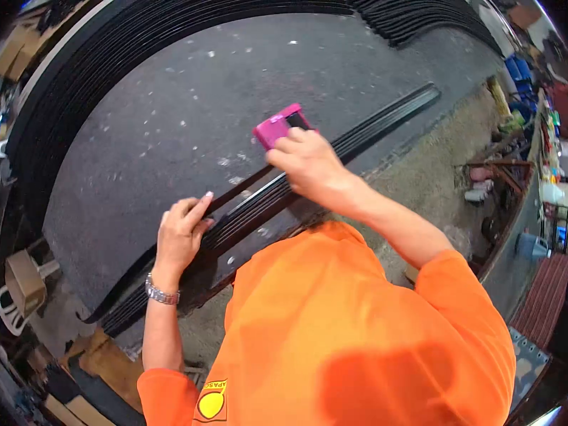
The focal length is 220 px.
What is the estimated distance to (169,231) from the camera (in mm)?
333

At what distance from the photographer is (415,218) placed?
29.7 cm

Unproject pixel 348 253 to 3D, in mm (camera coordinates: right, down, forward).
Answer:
(110, 69, 357)

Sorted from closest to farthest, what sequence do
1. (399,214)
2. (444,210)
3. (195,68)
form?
(399,214) → (195,68) → (444,210)

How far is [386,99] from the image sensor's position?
0.472 meters

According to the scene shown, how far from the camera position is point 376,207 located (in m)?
0.299

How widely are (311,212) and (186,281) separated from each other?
329 mm

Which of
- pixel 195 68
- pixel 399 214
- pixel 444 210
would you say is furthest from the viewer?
pixel 444 210

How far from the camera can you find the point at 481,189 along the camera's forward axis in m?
1.392

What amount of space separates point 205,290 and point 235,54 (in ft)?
1.885

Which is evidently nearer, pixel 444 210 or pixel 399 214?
pixel 399 214

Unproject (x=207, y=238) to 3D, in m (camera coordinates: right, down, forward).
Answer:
(-0.159, 0.053, 0.437)

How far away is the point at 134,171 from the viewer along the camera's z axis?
1.357 feet

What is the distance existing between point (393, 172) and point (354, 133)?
111.3cm

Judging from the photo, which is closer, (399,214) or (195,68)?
(399,214)

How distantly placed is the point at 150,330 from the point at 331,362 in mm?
308

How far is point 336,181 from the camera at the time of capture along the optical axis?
12.04 inches

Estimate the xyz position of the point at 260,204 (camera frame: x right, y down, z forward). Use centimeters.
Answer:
(-4.8, -1.7, 44.6)

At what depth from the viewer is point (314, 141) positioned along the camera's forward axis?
1.027 ft

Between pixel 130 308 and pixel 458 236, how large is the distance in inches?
87.94

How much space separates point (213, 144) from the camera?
17.39 inches

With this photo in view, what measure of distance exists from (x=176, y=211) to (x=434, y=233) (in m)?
0.436
